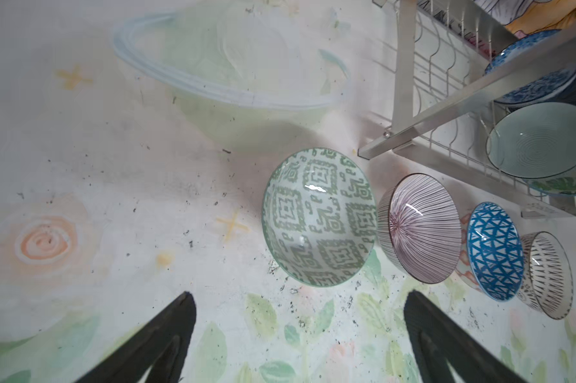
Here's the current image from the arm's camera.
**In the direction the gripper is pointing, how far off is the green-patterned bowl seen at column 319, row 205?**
154 mm forward.

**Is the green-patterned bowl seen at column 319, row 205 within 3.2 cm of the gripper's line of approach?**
no

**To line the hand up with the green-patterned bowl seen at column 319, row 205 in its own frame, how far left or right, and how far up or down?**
23 mm right / 47 mm down.

